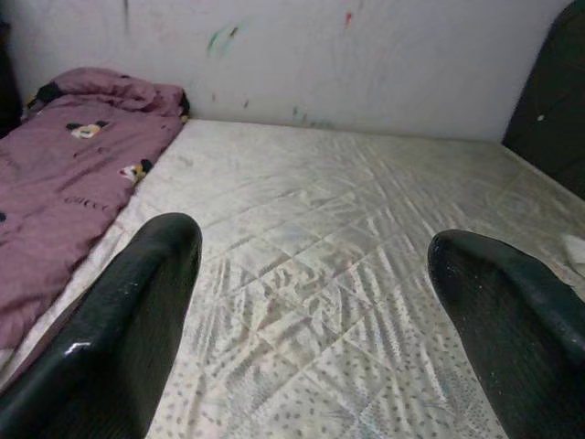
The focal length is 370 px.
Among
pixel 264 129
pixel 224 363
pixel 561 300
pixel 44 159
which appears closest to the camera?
pixel 561 300

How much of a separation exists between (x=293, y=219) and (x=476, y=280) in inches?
30.26

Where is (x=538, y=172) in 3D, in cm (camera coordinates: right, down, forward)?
(83.0, -15.6, 124.4)

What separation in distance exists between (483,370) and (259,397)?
45.8cm

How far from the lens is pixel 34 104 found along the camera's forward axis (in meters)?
1.205

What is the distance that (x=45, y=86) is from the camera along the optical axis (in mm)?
1197

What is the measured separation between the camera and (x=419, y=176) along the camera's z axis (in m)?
1.130

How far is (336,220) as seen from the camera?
0.861 metres

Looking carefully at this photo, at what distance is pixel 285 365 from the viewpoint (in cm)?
52.7

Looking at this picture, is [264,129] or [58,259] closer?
[58,259]

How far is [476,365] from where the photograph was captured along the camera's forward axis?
8.3 centimetres

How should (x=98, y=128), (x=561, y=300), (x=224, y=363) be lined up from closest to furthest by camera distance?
(x=561, y=300) → (x=224, y=363) → (x=98, y=128)

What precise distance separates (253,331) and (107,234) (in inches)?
14.81

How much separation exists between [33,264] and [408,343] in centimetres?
62.5

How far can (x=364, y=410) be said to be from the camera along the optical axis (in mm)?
480

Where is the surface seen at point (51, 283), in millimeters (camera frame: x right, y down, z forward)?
(-388, 103, 590)

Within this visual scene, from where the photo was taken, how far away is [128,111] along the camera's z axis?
1.205 meters

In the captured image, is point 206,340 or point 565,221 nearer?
point 206,340

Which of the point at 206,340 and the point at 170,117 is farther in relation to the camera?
the point at 170,117

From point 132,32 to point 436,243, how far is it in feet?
4.535

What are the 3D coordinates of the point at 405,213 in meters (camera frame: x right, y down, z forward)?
(0.279, -0.012, 0.925)

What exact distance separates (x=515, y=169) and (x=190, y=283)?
1407mm

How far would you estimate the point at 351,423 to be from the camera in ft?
1.522
